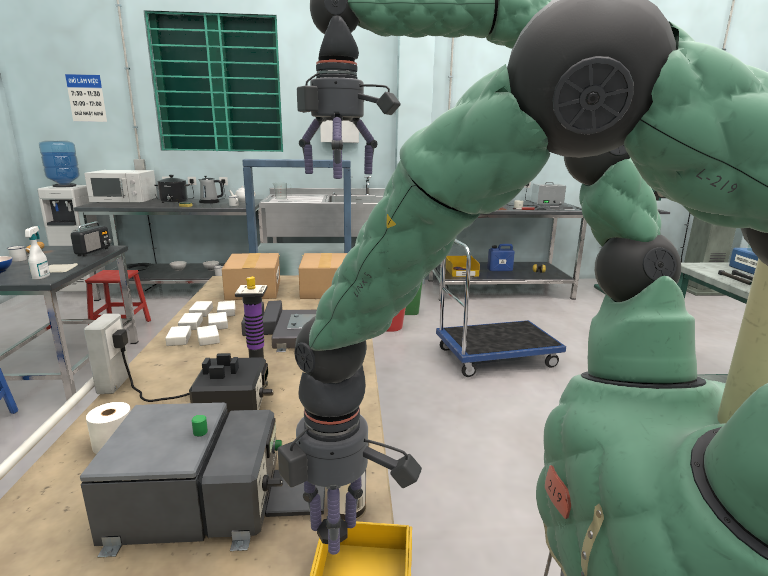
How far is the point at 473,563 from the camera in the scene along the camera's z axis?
1726 millimetres

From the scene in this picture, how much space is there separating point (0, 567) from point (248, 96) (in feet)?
14.840

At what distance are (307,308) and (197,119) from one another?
11.865 ft

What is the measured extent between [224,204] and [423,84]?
212.1cm

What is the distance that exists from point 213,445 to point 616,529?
0.625m

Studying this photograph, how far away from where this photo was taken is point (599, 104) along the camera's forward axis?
27.0 cm

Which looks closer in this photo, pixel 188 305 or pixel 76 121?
pixel 188 305

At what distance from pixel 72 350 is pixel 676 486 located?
12.432 ft

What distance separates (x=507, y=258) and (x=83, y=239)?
3516mm

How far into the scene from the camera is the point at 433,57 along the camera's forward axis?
168.61 inches

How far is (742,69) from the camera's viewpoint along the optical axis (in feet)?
0.887

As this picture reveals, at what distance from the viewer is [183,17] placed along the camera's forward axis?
4.323 m

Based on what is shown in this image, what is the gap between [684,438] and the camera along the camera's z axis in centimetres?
55.1

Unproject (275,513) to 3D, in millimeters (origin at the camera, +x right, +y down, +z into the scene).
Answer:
(-186, 386, 812)

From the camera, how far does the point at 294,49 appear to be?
4.334 metres

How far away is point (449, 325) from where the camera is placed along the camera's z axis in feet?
12.746

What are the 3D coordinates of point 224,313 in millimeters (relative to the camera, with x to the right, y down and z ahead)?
(-552, 88, 1645)

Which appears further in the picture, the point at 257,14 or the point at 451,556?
the point at 257,14

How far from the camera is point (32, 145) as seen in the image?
14.513ft

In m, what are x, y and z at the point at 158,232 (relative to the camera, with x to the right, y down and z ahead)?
(-2.255, -0.555, 4.751)

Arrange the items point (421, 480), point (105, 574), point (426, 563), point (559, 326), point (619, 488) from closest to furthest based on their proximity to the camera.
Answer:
point (619, 488) → point (105, 574) → point (426, 563) → point (421, 480) → point (559, 326)

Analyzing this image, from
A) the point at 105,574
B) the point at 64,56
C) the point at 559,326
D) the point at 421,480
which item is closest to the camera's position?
the point at 105,574

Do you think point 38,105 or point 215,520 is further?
point 38,105
